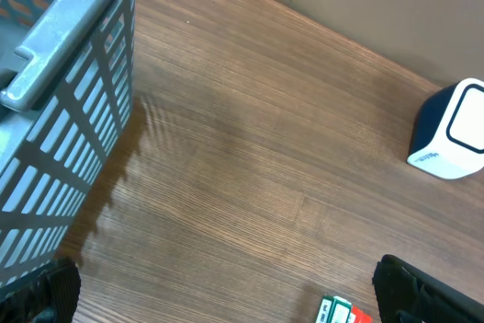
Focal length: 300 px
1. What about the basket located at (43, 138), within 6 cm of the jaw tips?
no
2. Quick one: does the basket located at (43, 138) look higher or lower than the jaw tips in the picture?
higher
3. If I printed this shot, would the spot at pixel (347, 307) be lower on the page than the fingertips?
yes
